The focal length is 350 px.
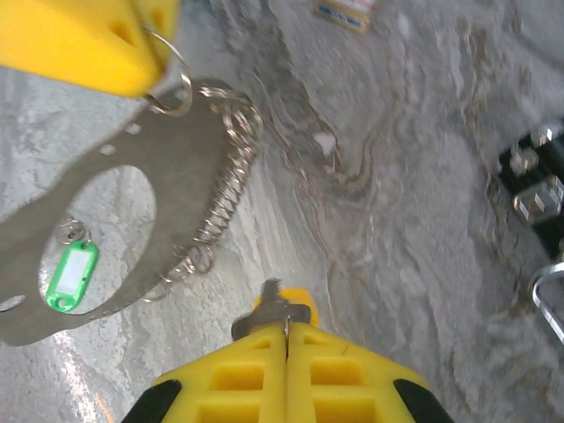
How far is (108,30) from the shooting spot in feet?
0.263

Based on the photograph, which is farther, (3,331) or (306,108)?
(306,108)

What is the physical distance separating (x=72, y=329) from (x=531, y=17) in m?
0.547

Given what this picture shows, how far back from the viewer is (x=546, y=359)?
0.250 metres

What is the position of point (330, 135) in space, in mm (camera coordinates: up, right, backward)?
(67, 41, -300)

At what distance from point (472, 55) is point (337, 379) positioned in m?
0.396

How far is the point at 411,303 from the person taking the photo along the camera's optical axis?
0.832 feet

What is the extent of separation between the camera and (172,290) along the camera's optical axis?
23.7 centimetres

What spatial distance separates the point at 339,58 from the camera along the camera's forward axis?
33.4 cm

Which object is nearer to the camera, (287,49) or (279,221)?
(279,221)

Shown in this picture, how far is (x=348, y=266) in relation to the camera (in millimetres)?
258

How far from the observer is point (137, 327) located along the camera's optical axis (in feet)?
0.740

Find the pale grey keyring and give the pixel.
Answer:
[186,91]

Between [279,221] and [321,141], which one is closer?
[279,221]

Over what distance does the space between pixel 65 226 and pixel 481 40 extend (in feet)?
1.434

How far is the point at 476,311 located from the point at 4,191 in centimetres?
35.9

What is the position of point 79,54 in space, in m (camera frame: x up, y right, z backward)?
(0.037, -0.048, -0.081)

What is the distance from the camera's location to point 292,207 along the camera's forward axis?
27.0 centimetres
